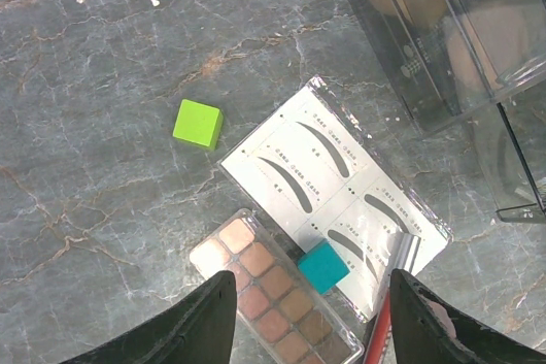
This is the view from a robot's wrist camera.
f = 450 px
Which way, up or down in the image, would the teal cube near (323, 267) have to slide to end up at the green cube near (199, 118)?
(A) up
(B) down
(A)
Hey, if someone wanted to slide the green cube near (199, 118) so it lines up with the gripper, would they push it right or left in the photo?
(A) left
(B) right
(B)
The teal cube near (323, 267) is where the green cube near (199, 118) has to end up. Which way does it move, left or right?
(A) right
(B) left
(A)
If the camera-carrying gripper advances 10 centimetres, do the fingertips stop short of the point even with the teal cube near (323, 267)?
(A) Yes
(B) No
(B)
